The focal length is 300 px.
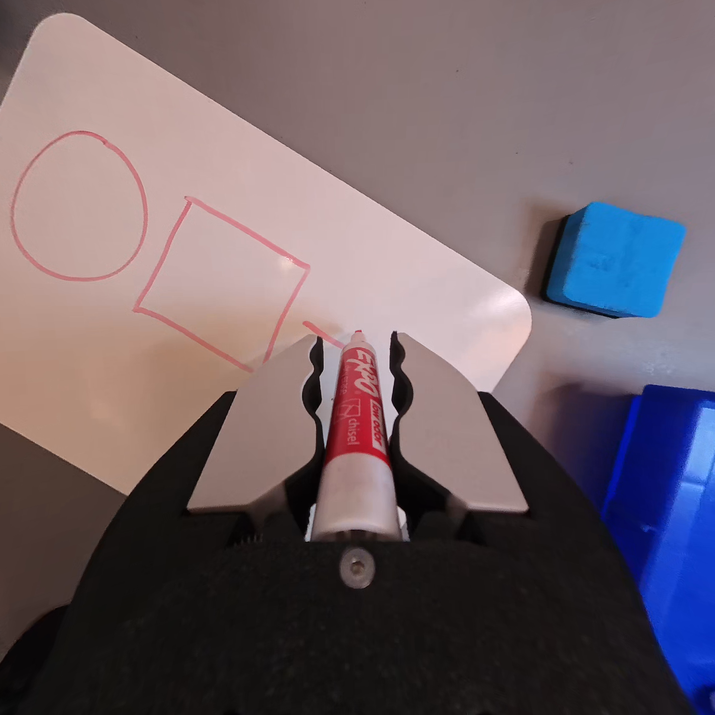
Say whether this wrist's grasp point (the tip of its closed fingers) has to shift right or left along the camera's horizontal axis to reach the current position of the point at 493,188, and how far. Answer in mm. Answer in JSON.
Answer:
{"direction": "right", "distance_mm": 77}

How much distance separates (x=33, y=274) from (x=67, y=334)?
0.04 m

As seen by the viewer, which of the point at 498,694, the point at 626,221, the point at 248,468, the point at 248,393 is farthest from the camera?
the point at 626,221

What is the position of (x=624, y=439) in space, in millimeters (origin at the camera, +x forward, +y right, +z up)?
(169, 150, -46)

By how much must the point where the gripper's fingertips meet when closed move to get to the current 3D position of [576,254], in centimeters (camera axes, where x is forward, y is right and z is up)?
(0.6, 11.0, 4.3)

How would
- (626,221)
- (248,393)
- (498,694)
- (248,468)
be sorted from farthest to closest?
(626,221), (248,393), (248,468), (498,694)

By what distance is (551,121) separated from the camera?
16.4 centimetres

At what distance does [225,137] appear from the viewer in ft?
0.55

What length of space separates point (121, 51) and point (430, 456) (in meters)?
0.26

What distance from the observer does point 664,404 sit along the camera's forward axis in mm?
138

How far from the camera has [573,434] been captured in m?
0.18

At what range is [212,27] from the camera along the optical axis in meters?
0.16

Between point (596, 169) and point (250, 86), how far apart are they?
0.20 meters

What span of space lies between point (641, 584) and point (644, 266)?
0.15 metres

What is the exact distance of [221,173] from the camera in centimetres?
17.1

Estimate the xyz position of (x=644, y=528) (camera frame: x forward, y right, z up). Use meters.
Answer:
(0.135, 0.129, -0.077)

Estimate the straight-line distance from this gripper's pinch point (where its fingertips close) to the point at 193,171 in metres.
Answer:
0.14

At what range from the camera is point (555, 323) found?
6.82 inches

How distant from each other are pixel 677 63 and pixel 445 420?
0.24 metres

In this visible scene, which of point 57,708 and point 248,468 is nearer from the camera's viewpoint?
point 57,708

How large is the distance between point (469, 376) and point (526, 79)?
0.539ft

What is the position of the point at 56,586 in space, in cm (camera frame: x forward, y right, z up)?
(19.7, -19.8, -15.1)

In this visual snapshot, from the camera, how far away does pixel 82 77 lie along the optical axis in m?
0.17

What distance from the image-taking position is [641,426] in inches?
5.80

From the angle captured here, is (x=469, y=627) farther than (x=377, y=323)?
No

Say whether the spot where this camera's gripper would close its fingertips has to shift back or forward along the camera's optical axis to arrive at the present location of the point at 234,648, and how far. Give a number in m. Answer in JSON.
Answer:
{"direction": "back", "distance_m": 0.103}
